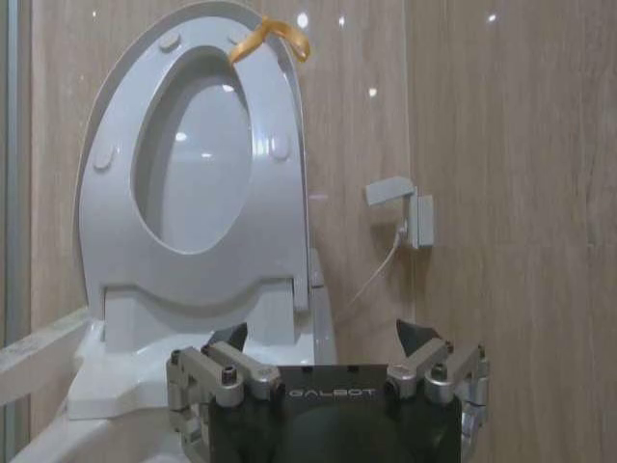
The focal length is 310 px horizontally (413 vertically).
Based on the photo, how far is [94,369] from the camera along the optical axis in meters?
0.467

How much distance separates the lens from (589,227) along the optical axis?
304 mm

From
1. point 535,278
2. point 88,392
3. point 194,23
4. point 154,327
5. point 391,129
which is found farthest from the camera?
point 391,129

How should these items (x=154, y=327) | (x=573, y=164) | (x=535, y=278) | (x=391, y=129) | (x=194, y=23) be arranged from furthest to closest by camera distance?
(x=391, y=129) → (x=194, y=23) → (x=154, y=327) → (x=535, y=278) → (x=573, y=164)

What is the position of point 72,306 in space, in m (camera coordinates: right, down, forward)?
(-0.616, 0.138, 0.800)

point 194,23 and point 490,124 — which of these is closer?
point 490,124

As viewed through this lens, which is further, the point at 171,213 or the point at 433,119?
the point at 433,119

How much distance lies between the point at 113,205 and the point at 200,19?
32.4cm

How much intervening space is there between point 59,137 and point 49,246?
22.8 cm

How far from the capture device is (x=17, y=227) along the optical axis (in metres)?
0.811

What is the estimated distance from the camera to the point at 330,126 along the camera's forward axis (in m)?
0.823

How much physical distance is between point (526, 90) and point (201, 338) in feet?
1.753

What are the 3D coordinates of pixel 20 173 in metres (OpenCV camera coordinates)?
(-0.776, -0.126, 0.827)

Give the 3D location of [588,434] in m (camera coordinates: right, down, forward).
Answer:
(0.286, 0.153, 0.312)

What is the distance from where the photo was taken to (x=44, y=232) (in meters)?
0.826

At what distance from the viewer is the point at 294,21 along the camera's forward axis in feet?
2.822

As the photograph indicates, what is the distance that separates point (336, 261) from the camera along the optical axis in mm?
788

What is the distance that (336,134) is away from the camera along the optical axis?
0.820 meters

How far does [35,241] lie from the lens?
2.699 feet

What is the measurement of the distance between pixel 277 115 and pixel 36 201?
2.491 ft

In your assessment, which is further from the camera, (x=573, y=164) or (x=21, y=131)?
(x=21, y=131)

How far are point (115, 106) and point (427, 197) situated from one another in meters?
0.648

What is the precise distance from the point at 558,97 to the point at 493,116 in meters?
0.128
